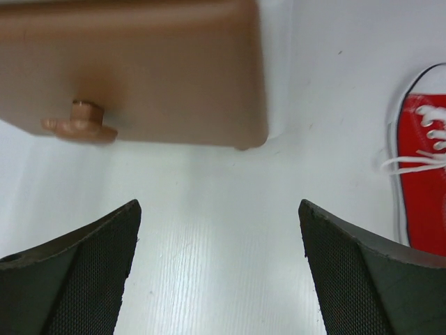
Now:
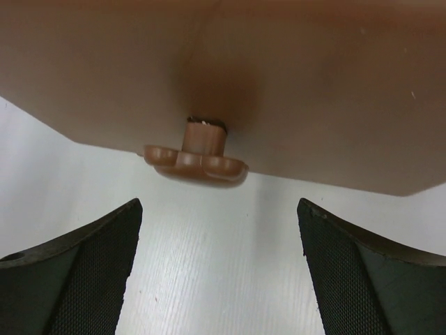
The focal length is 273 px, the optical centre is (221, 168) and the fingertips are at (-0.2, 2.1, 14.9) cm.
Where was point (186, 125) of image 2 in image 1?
[71, 106]
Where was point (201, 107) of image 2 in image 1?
[82, 93]
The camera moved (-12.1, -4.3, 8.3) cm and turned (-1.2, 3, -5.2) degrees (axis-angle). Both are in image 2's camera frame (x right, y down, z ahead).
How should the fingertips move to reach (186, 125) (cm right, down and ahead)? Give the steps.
Same point in image 1: (71, 106)
Lens distortion: small
Corrected for the turn = (71, 106) rotated by (1.2, -3, 5.2) degrees = (58, 83)
Shift in x = 58 − 186 = -128 px
Pixels from centre = 58 − 221 = -163 px
Depth = (focal length × move right − pixels from centre × move ahead) / shift = (273 × (-12.1) − (-163) × 8.3) / (-128) = (-3303.3 − (-1352.9)) / (-128) = -1950.4 / (-128) = 15.2 cm
Right of the camera = (x − centre x) × depth / focal length = (186 − 221) × 15.2 / 273 = -1.9 cm
Down from the camera = (y − centre y) × depth / focal length = (125 − 168) × 15.2 / 273 = -2.4 cm
From the fingertips = (right, down, depth) − fingertips = (-1.9, -2.4, 15.2) − (-0.2, 2.1, 14.9) = (-1.7, -4.5, 0.3) cm
Between the fingers? no
